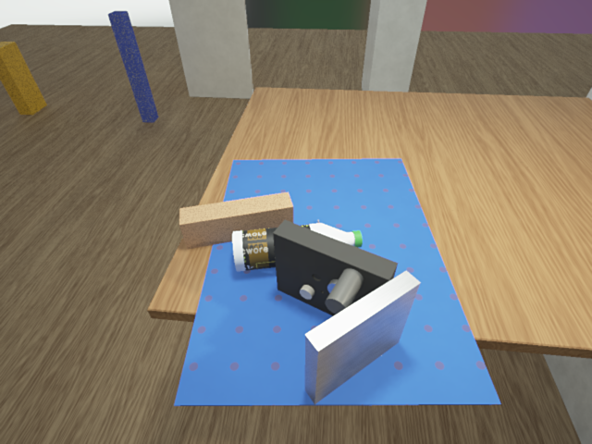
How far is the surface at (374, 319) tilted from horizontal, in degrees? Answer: 89°
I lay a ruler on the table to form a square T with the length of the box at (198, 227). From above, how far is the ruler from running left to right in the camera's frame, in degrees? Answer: 77°
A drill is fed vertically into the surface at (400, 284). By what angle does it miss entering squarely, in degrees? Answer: 0°
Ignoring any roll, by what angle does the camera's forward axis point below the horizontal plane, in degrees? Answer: 42°
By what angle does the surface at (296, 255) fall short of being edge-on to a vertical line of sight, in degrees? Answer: 0°
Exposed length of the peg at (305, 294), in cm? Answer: 1.0cm
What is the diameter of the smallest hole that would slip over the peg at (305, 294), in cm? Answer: 2.0cm
